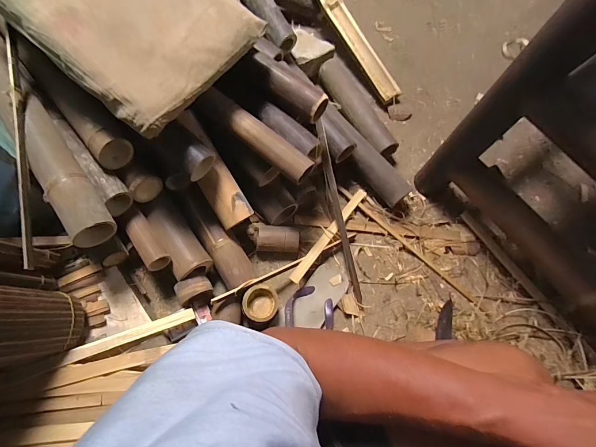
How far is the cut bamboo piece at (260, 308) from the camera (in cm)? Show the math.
Edges: (260, 284), (260, 328)
Actual size ≈ 9.4 cm
Size in the image = 328 − 284 = 44 px
Focal length ≈ 320 px
Distance from the camera = focal length × actual size / size in the image = 320 × 9.4 / 44 = 68.4 cm
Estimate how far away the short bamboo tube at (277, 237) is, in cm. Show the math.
Edges: (253, 237), (300, 241)
Actual size ≈ 10.6 cm
Size in the image = √((300 − 253)² + (241 − 237)²) = 47 px
Distance from the camera = focal length × actual size / size in the image = 320 × 10.6 / 47 = 72.2 cm
